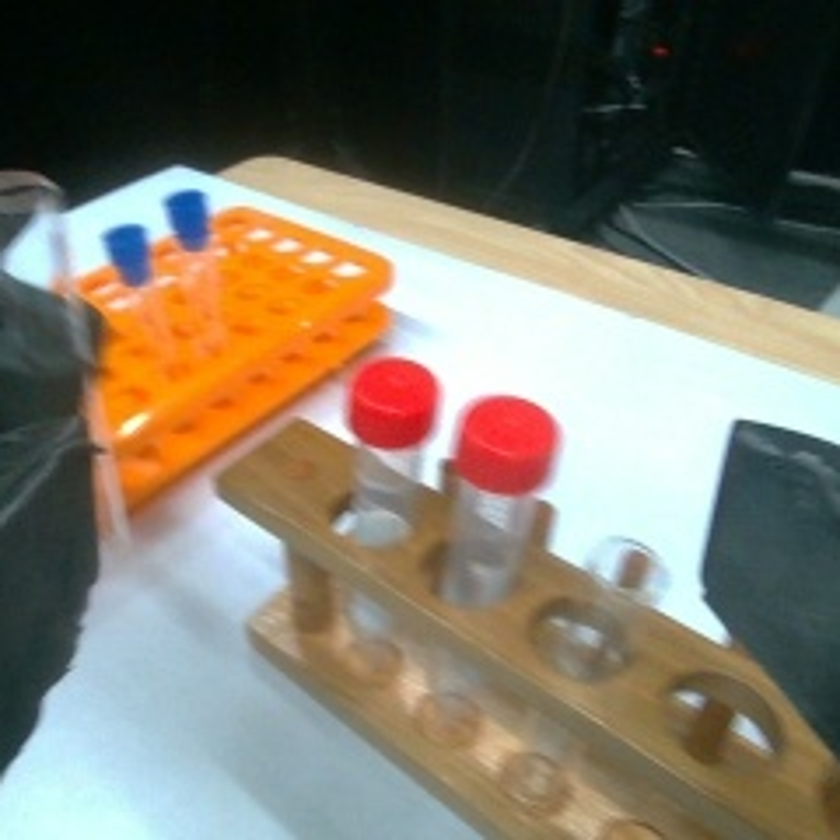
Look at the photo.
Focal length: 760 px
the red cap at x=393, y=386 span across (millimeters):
18
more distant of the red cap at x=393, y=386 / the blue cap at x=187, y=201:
blue cap
